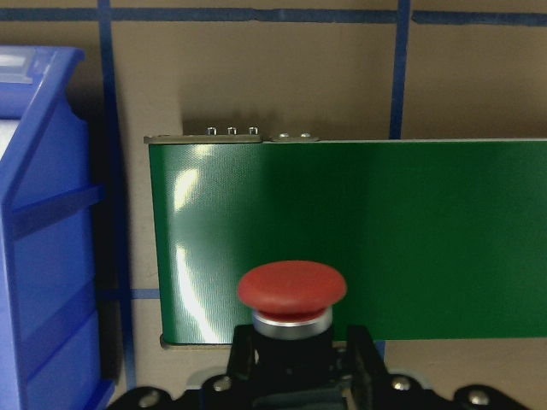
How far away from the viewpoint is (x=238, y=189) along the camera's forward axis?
0.937 ft

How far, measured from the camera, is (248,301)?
0.157m

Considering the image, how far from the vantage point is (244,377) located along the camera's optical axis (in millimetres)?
121

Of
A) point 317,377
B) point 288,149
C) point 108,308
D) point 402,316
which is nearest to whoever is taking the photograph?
point 317,377

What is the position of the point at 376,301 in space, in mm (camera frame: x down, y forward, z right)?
(72, 298, 72)

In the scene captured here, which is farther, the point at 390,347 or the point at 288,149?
the point at 390,347

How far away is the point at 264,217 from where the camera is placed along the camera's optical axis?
287 millimetres

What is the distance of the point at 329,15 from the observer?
1.052ft

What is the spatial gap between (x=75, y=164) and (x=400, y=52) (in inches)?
10.95

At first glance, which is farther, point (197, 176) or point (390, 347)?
point (390, 347)

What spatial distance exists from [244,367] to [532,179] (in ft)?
0.848

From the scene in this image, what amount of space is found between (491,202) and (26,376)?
0.332 meters

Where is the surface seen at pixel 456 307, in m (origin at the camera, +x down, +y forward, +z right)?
(0.078, 0.302, 0.133)

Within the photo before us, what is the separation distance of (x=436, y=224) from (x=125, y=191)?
0.855ft

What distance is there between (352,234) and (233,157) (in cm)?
10.1

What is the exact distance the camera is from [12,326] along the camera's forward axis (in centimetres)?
23.2

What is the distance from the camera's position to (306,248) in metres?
0.288

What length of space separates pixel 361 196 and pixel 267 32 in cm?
15.5

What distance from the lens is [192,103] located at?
336mm

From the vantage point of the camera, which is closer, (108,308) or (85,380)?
(85,380)

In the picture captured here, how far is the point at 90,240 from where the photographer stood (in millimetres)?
355

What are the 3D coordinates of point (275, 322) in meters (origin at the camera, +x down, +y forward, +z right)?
(0.043, 0.147, -0.002)

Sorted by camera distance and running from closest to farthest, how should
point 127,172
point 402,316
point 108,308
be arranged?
point 402,316, point 127,172, point 108,308
